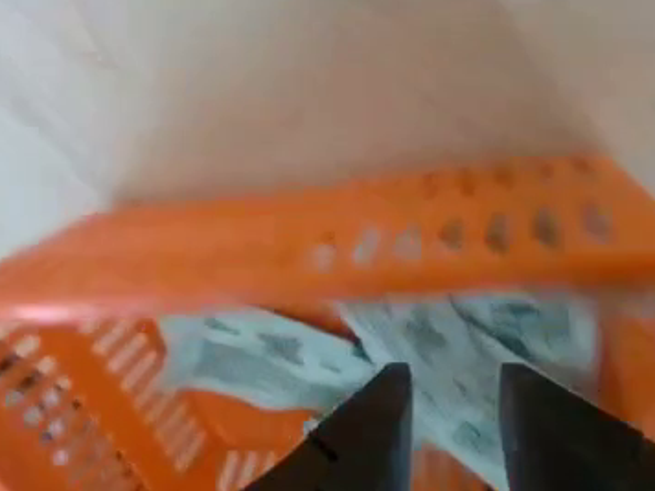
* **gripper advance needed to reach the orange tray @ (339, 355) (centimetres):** 4.5
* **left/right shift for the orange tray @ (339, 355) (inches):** 1.0 left
